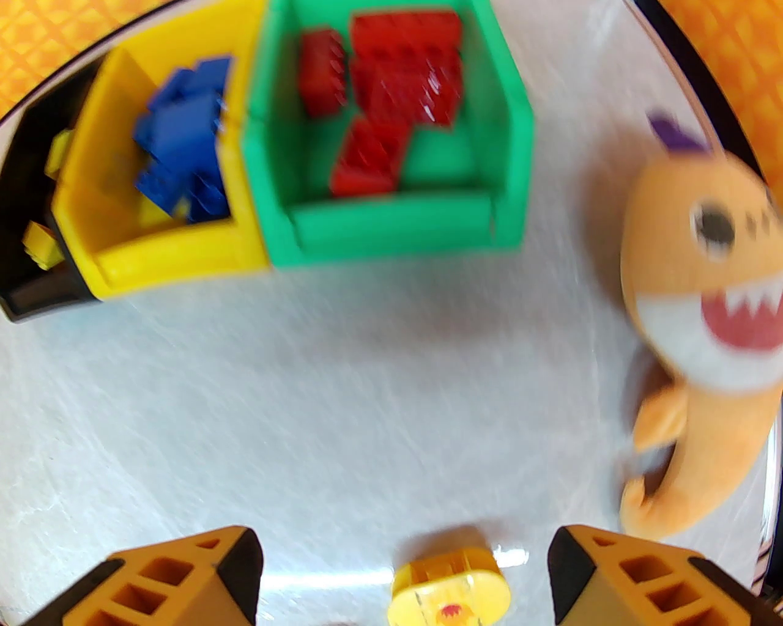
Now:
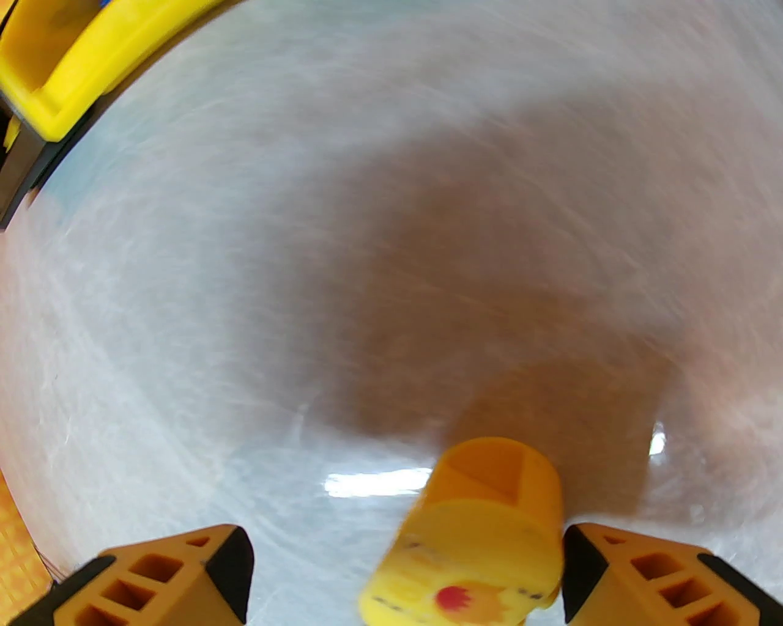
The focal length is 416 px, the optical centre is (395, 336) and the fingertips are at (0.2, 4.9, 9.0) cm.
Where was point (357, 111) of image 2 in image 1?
[313, 372]
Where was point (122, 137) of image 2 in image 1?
[148, 314]
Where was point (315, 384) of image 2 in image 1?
[280, 506]
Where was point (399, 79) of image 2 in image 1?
[337, 360]
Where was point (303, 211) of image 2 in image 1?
[281, 420]
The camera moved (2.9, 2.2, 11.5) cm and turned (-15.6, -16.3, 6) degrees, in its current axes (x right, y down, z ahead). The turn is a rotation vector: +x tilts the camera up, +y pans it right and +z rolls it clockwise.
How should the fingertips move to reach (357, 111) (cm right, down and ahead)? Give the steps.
Match in image 1: (313, 372)
Lens distortion: too large to triangulate
Depth by eye ≈ 9.8 cm
Right of the camera ≈ -1.0 cm
Down from the camera ≈ -6.1 cm
From the fingertips = (right, down, depth) - fingertips = (-1.0, -6.1, 9.8) - (0.2, 4.9, 9.0) = (-1.2, -11.0, 0.8) cm
If I closed now, would that point be between the fingertips? no
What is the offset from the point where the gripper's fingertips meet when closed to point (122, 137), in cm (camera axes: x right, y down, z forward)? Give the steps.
Match in image 1: (148, 314)
Lens distortion: too large to triangulate
Depth by eye ≈ 13.1 cm
Right of the camera ≈ -12.0 cm
Down from the camera ≈ -8.7 cm
From the fingertips = (right, down, depth) - fingertips = (-12.0, -8.7, 13.1) - (0.2, 4.9, 9.0) = (-12.2, -13.6, 4.1) cm
If I closed now, would that point be between the fingertips? no
